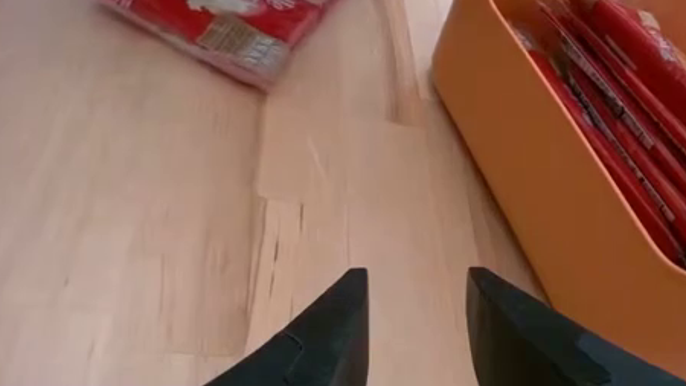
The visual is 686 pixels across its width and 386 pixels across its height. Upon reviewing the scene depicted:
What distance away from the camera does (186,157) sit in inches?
8.79

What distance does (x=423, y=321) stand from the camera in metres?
0.21

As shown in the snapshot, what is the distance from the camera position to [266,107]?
0.838 feet

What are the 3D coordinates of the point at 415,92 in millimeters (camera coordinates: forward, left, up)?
(300, -45, 61)

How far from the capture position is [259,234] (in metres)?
0.21

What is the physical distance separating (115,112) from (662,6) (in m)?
0.34

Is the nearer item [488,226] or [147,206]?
[147,206]

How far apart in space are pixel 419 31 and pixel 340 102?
10.5cm

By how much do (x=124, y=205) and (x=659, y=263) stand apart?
0.20 meters

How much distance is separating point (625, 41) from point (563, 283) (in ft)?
0.41

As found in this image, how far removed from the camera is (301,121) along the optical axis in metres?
0.26

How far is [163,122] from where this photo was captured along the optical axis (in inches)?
9.07

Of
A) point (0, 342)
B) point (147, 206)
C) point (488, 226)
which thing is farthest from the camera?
point (488, 226)

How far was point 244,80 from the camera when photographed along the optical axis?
0.846ft

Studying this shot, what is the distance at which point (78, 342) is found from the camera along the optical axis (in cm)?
16.9

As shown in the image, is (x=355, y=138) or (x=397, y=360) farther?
(x=355, y=138)

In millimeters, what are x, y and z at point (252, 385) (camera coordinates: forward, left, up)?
(59, 11, -23)

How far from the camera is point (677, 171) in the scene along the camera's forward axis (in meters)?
0.23

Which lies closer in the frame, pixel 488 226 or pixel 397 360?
pixel 397 360

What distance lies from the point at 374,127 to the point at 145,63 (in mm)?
118

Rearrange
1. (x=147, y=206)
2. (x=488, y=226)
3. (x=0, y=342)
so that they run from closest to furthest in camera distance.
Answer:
(x=0, y=342)
(x=147, y=206)
(x=488, y=226)

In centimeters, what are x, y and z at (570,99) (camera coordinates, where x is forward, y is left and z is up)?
(25.9, -12.4, 5.0)

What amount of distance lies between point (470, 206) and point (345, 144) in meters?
0.07
